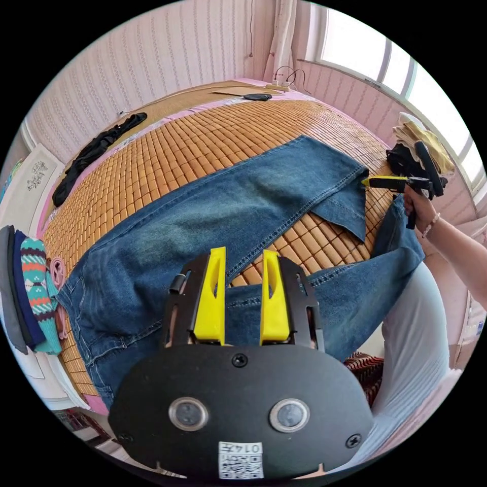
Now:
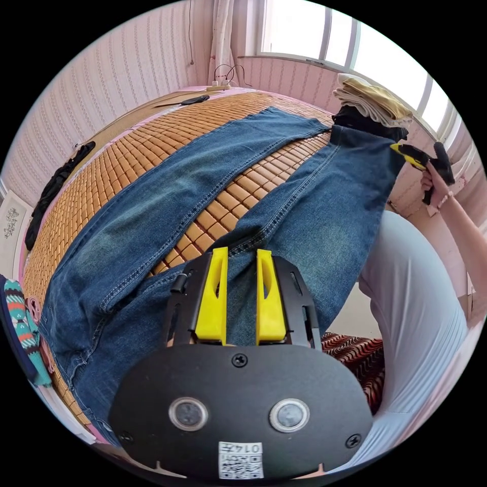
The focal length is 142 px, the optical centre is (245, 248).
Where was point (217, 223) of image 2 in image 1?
[292, 249]
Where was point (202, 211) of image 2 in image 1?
[280, 236]
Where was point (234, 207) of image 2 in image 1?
[306, 237]
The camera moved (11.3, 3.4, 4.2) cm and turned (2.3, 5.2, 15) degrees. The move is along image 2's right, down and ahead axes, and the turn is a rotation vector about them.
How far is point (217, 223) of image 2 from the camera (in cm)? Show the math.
Match in image 1: (292, 249)
Lens distortion: small
Without the rotation = (292, 249) rotated by (-2.3, -5.2, -15) degrees = (278, 244)
Parallax in x = 278 - 217 = 61 px
Pixels from centre = 278 - 245 = 33 px
Depth = (focal length * move right - pixels from centre * move ahead) / parallax = (142 * 11.3 - 33 * 4.2) / 61 = (1604.6 - 138.6) / 61 = 1466 / 61 = 24.0 cm
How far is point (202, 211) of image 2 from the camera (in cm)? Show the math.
Match in image 1: (280, 236)
Lens distortion: small
Without the rotation = (280, 236) rotated by (-2.3, -5.2, -15) degrees = (263, 235)
Parallax in x = 263 - 202 = 61 px
Pixels from centre = 263 - 245 = 18 px
Depth = (focal length * move right - pixels from centre * move ahead) / parallax = (142 * 11.3 - 18 * 4.2) / 61 = (1604.6 - 75.6) / 61 = 1529 / 61 = 25.1 cm
